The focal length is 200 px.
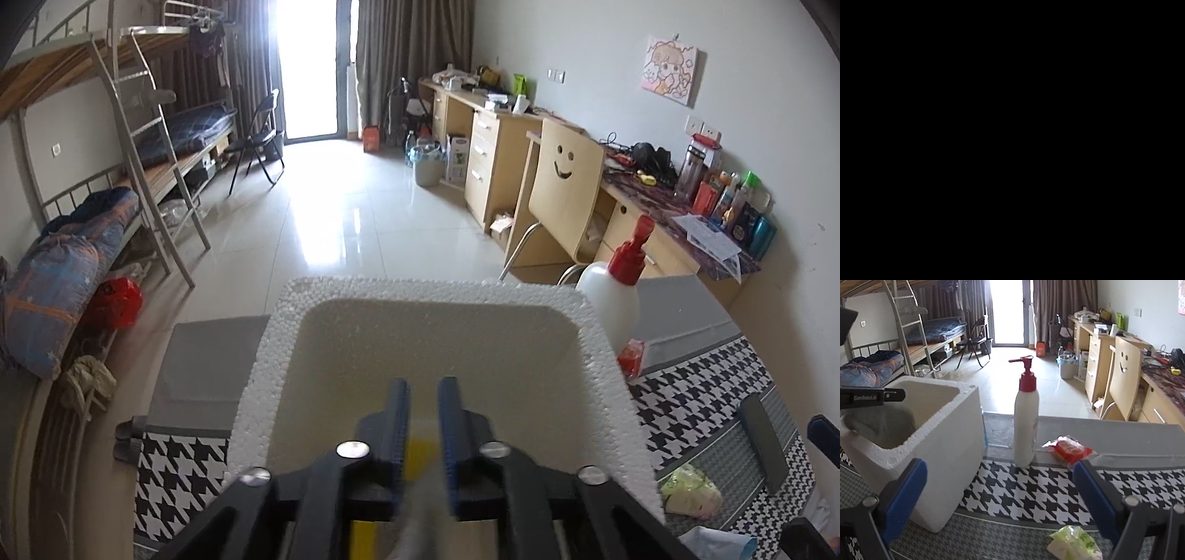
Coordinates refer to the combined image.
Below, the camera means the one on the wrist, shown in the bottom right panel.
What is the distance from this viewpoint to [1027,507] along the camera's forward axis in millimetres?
292

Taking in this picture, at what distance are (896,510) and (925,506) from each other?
0.157m

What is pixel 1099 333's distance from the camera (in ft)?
4.984

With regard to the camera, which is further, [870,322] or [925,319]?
[925,319]

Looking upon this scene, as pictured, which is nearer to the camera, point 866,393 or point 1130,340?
point 866,393

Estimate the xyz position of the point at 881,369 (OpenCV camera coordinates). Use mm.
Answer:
(-1180, -443, 1422)

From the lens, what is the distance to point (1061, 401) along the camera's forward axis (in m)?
2.092

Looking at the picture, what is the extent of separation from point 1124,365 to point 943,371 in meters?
2.556

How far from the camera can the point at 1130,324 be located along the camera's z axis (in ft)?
5.867

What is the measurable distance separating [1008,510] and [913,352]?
2.520m

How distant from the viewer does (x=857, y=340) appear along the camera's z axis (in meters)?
1.872

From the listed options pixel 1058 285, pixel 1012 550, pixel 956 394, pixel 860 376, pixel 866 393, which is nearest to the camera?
pixel 866 393

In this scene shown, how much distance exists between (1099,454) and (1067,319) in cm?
345.0

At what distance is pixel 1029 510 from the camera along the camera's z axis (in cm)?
28.8

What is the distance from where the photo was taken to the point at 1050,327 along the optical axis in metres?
2.920

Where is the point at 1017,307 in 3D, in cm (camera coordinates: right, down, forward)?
(12.4, -217.3, 331.8)

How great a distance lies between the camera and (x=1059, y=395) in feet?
7.141

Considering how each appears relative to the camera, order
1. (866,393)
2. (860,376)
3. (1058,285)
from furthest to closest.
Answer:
1. (1058,285)
2. (860,376)
3. (866,393)

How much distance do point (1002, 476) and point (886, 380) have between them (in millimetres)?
1679

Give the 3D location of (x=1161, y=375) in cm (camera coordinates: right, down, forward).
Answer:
(77.1, -21.2, 76.3)

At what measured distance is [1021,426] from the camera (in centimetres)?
31.3

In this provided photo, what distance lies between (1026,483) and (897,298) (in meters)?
1.960

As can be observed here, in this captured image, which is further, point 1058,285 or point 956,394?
point 1058,285
